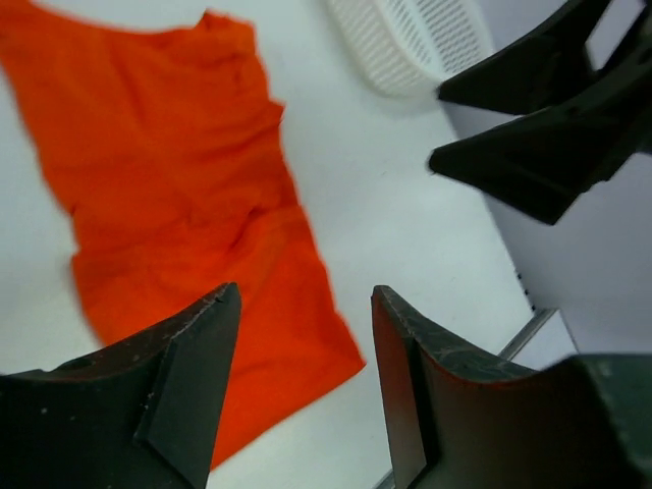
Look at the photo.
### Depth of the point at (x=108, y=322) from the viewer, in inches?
~11.8 inches

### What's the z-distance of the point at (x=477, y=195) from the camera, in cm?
~63.9 centimeters

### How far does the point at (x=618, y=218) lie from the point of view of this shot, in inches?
~22.5 inches

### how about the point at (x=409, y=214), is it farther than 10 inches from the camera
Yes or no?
yes

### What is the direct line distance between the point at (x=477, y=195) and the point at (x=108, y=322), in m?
~0.552 meters

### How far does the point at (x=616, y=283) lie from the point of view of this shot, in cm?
~60.3 centimeters

